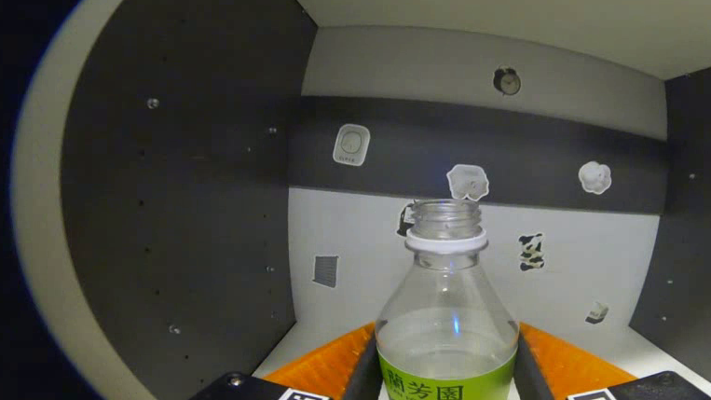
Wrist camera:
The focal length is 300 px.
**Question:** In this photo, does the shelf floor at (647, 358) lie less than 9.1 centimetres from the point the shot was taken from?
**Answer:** nope

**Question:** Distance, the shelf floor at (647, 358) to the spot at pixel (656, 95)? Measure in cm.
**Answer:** 40.3 centimetres

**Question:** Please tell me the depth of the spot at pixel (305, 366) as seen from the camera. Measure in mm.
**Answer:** 106 millimetres

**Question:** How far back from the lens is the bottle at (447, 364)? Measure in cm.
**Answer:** 9.2 centimetres

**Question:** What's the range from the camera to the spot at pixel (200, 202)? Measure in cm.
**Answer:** 19.8 centimetres

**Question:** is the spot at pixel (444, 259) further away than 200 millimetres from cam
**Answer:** nope

